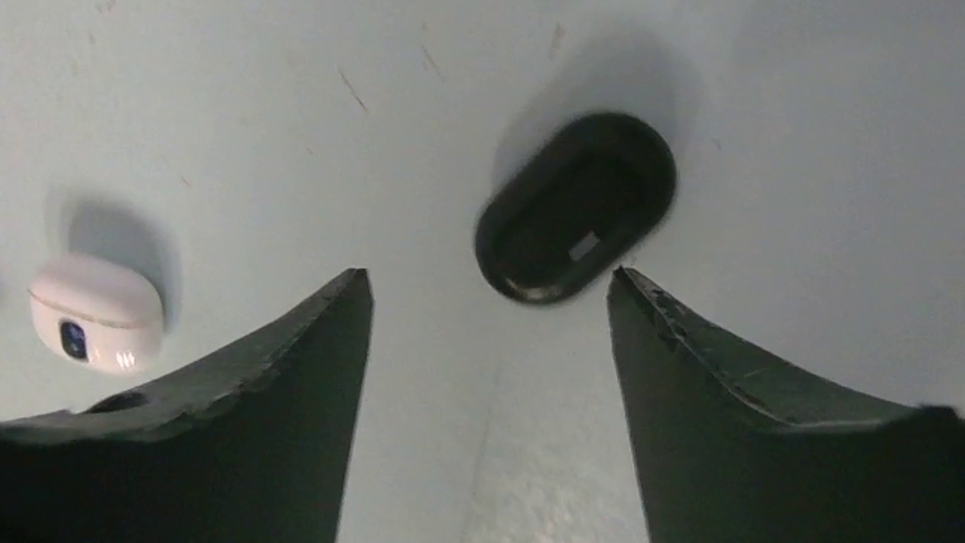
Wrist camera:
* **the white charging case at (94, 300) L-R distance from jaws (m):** left 0.150
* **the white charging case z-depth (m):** 0.240
